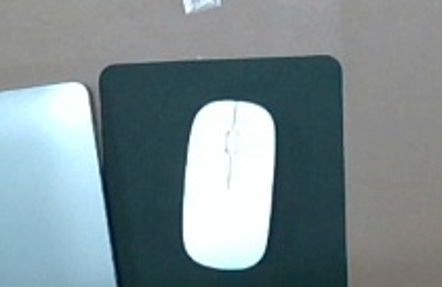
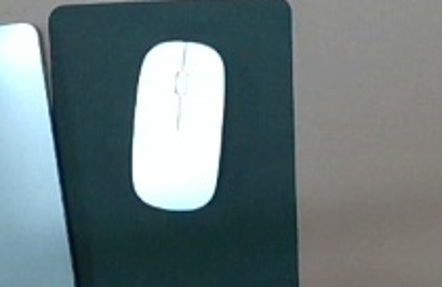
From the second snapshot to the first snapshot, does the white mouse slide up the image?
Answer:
No.
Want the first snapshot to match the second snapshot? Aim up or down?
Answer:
Down.
